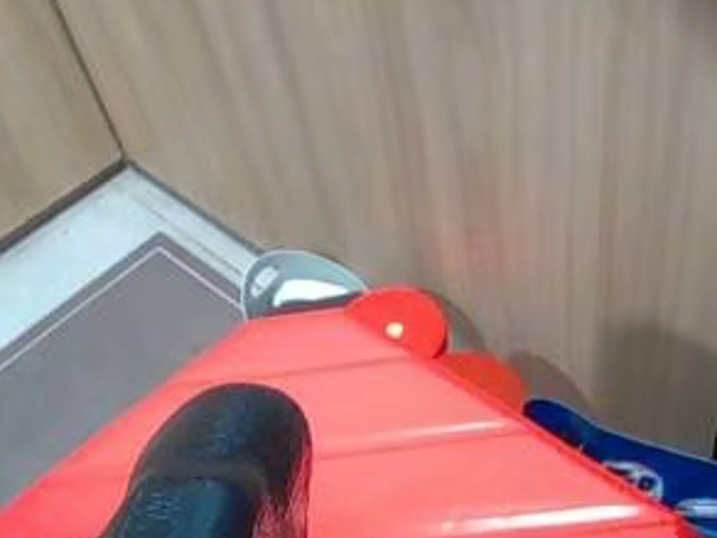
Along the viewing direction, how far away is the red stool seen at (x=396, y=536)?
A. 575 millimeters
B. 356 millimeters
B
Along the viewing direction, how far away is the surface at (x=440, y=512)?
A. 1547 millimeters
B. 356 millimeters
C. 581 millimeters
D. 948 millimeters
B
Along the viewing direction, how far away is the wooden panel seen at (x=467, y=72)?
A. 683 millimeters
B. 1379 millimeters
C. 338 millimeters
A
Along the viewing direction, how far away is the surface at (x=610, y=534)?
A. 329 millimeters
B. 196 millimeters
A
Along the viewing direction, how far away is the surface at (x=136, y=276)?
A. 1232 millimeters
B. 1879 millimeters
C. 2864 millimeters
A
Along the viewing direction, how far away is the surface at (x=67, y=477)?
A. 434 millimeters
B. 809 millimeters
A
